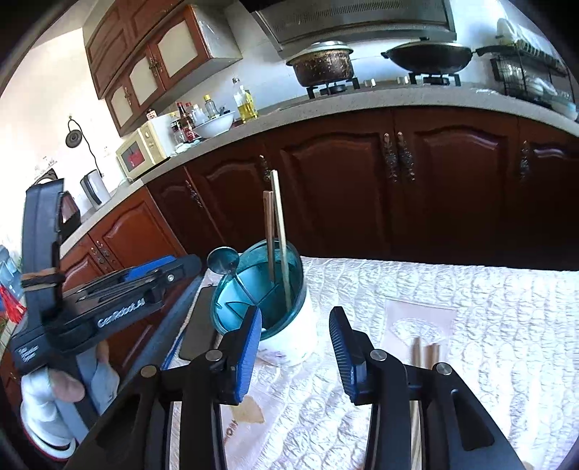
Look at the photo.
distance from camera to the spot at pixel (x=395, y=114): 44 centimetres
holder (x, y): (x=260, y=297)
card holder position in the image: not in frame
spoon (x, y): (x=224, y=262)
direct distance the spot at pixel (x=205, y=75)–the spot at pixel (x=191, y=80): 8 centimetres
